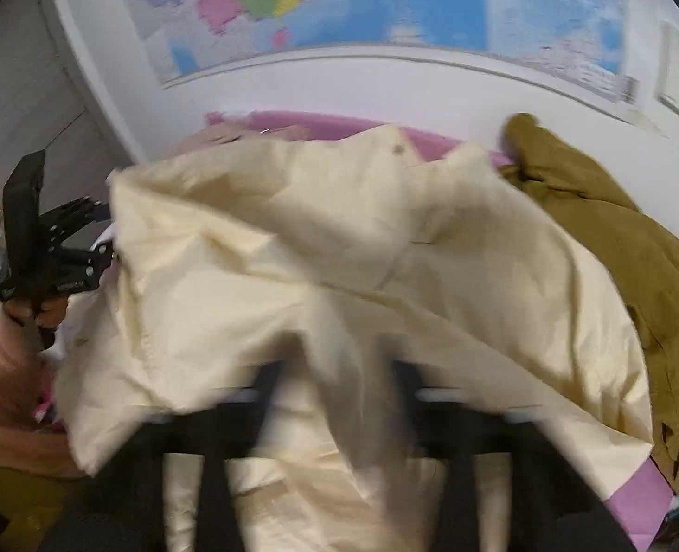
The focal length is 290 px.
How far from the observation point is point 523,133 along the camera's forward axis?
7.86 inches

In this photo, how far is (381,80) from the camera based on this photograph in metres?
0.290

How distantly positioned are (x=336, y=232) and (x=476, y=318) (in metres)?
0.141

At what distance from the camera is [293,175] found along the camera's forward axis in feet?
0.916

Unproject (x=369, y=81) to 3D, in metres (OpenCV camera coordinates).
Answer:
(0.039, -0.245, 0.300)

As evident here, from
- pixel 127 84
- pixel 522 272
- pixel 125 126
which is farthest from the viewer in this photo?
pixel 125 126

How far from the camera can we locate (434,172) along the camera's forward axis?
24.3 cm

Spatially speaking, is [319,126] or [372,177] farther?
[319,126]

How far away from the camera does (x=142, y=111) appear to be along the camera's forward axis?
703mm

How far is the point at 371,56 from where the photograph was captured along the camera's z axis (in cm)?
26.5

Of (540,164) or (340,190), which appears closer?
(540,164)

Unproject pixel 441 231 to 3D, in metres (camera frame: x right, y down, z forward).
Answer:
(0.088, -0.038, 0.233)

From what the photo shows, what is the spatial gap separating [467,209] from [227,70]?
0.482m

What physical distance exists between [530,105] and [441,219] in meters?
0.169

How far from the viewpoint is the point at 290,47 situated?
0.997 ft

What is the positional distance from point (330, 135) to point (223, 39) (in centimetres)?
27.5

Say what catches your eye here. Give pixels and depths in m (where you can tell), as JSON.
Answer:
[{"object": "yellow garment", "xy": [334, 250], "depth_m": 0.246}, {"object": "olive-brown garment", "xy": [612, 250]}]

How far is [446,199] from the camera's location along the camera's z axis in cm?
23.4
